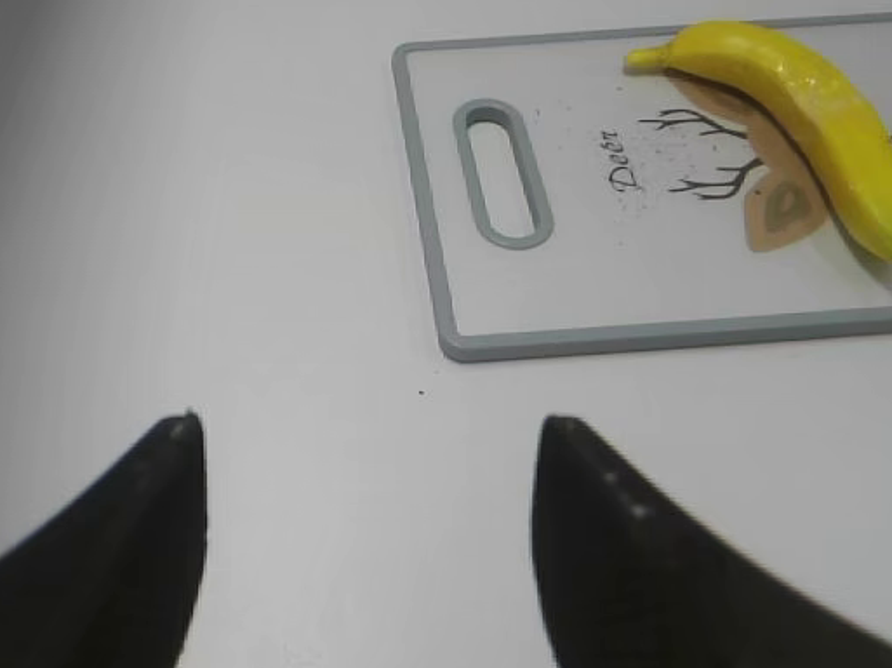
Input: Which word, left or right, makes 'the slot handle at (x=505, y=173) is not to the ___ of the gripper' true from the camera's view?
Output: left
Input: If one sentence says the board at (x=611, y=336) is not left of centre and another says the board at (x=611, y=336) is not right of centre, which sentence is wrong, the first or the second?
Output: the second
